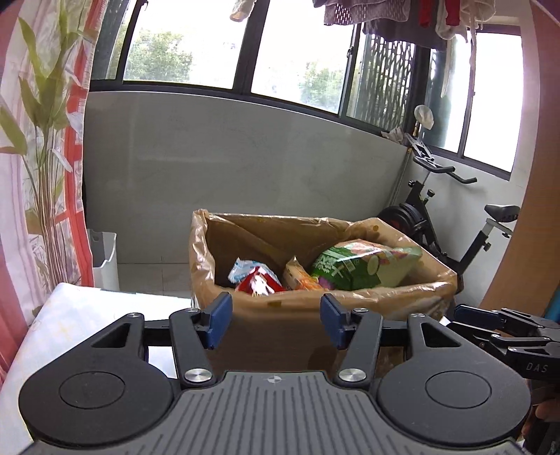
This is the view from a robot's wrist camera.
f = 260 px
* **depth at pixel (336, 168):** 1.72 m
* **farther from viewpoint pixel (190, 151) vs pixel (268, 191):** pixel (268, 191)
* **pixel (323, 46) camera depth:** 1.45 m
